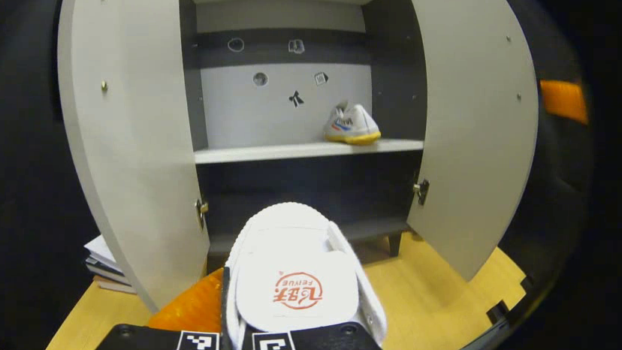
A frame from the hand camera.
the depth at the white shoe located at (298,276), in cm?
Roughly 11.3 cm
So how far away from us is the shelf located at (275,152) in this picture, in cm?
Roughly 42.3 cm
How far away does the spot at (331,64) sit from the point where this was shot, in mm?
Roughly 608 mm
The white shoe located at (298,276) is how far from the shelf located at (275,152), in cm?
Roughly 33.2 cm
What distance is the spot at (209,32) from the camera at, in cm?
Roughly 47.6 cm
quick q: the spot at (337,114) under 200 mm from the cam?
No
